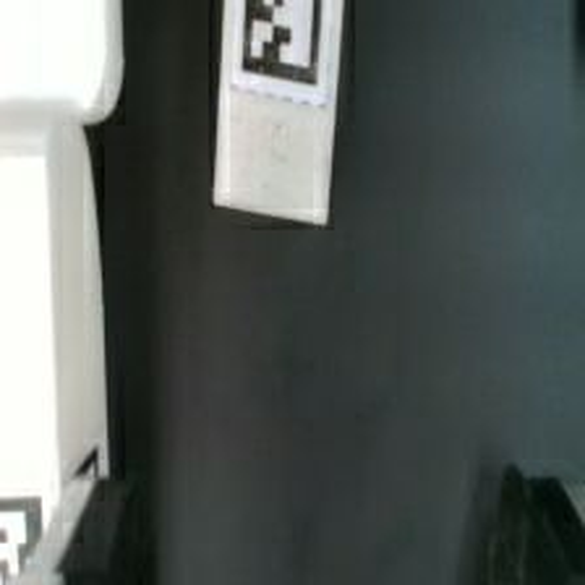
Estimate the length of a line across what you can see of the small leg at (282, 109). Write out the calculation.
Physical span ≈ 3.1 cm
Opposite edges: (217, 106), (334, 112)
Span in the image = sqrt((334 - 217)^2 + (112 - 106)^2) = 117 px
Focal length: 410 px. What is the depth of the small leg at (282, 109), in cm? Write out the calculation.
Distance from the camera = focal length * physical span / span in the image = 410 * 3.1 / 117 = 10.9 cm
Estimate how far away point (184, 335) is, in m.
0.141
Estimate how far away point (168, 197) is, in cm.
13.8
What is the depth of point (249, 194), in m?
0.110
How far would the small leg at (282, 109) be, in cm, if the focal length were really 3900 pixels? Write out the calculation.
Distance from the camera = focal length * physical span / span in the image = 3900 * 3.1 / 117 = 103.3 cm
